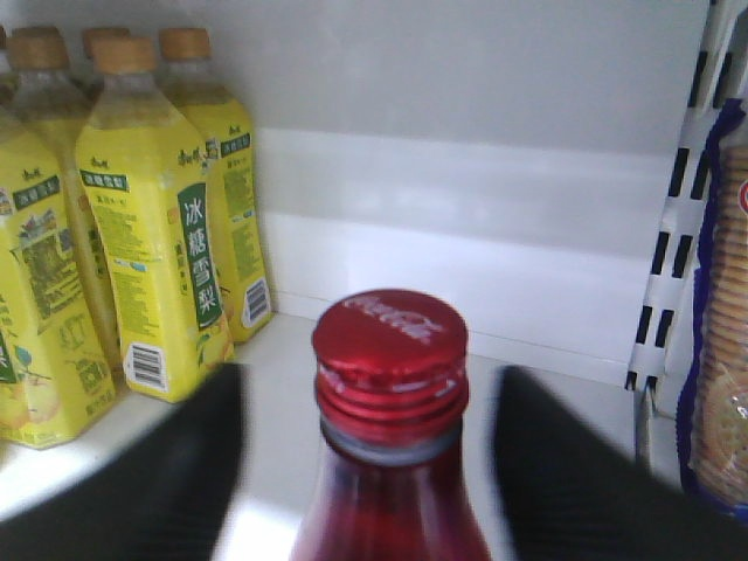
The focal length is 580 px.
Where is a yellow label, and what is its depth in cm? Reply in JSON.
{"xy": [144, 174], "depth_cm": 31.7}
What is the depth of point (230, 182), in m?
0.393
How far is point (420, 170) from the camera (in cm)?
39.0
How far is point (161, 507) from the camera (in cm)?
6.8
